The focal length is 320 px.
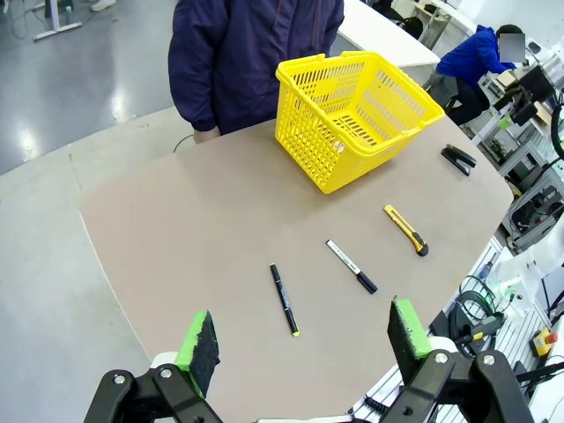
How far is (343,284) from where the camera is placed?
58.7cm

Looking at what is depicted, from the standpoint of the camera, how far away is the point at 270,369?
18.65 inches

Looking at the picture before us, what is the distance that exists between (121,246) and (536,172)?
3000 mm

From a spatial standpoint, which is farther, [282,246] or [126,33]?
[126,33]

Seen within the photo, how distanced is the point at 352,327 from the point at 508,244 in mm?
2399

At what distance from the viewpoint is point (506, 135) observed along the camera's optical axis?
2780mm

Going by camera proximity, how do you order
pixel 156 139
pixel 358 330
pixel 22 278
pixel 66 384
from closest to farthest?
pixel 358 330, pixel 66 384, pixel 22 278, pixel 156 139

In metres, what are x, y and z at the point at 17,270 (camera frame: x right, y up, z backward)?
(-1.254, -0.268, -1.132)

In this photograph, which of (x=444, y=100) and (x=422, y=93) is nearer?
(x=422, y=93)

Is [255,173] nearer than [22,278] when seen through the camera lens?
Yes

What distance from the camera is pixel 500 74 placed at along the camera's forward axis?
71.94 inches

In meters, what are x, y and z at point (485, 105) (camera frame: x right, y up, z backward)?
(1.911, 1.023, -2.430)

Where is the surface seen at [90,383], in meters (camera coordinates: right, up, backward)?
(-0.784, -0.697, -1.019)

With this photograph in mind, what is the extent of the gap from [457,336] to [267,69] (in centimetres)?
87.0

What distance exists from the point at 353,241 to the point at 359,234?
0.022m

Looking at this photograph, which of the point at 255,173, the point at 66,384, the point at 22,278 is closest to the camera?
the point at 255,173

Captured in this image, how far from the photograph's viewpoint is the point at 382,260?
2.098 feet

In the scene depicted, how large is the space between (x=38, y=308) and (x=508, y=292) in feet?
6.091

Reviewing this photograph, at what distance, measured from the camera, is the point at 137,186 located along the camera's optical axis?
575mm

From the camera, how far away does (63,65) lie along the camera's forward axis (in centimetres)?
188.9

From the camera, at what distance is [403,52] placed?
1307 mm

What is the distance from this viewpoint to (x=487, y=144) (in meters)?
2.580

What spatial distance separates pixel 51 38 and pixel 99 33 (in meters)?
0.490
